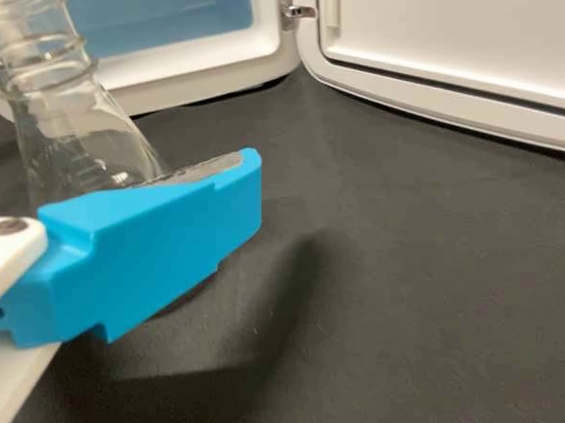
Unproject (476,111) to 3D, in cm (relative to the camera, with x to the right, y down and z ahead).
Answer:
(12.7, -6.5, 27.5)

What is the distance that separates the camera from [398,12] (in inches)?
11.31

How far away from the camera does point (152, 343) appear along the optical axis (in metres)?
0.18

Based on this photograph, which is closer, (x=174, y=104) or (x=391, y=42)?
(x=391, y=42)

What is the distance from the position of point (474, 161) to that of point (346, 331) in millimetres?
157

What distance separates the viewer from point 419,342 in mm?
167

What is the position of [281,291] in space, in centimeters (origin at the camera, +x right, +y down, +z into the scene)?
(-0.1, 3.8, 19.5)

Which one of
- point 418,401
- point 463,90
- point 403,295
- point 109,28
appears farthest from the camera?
point 109,28

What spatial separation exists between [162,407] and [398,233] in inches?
5.49

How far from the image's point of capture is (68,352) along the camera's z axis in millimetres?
179

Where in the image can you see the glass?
(68,126)

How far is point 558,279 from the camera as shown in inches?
7.39

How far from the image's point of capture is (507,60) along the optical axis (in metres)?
0.25

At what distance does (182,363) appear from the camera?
0.17 metres

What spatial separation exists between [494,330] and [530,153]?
5.86 inches

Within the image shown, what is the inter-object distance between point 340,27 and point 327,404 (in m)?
0.28

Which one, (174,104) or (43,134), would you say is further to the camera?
(174,104)

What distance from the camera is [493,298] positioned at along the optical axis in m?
0.18
